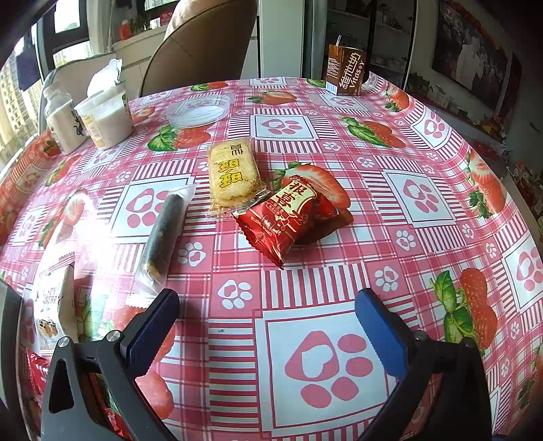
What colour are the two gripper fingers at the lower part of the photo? Black
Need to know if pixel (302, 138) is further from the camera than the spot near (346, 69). no
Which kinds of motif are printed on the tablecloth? Strawberries, paw prints and checks
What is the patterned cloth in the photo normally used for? Covering a table
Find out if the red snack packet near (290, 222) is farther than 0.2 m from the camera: no
